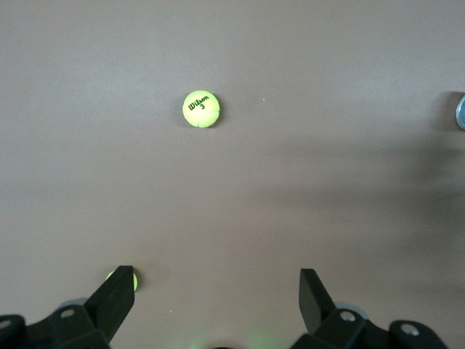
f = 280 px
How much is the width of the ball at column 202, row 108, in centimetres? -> Somewhere near 6.9 cm.
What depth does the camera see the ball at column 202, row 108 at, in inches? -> 20.0 in from the camera.
